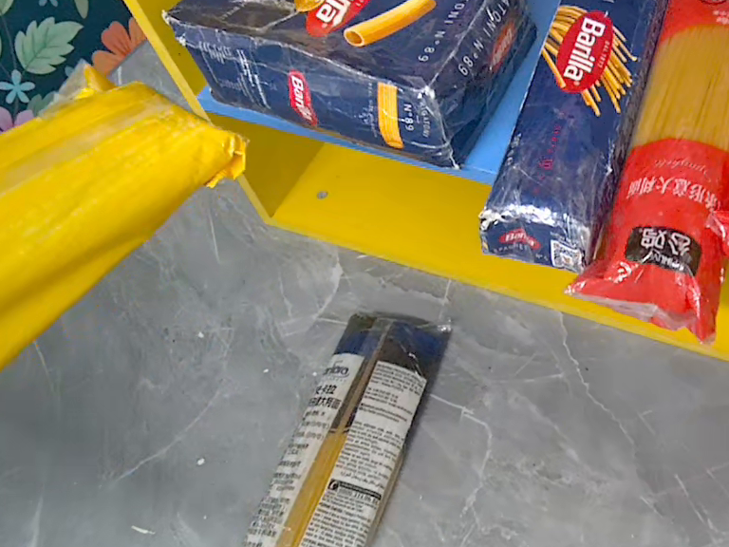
I need to know: is point (74, 448) nearer the camera than point (94, 184) is?
No
I need to know: is point (101, 359) nearer the camera than point (626, 480) is?
No
I need to know: is point (357, 298) nearer the camera than point (641, 346) is?
No
Along the viewing direction, how far away is point (217, 106), in centimeters? Number only.
51.2
If you stretched a string from point (626, 480) straight to point (357, 298), how long would it be, in centimeters? Number only.
26.2
